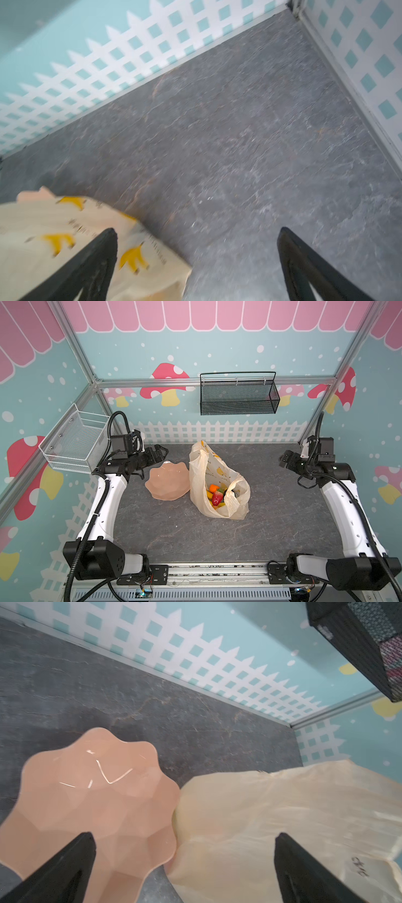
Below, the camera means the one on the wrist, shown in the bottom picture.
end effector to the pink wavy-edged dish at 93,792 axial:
195 mm
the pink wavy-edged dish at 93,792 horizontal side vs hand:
left
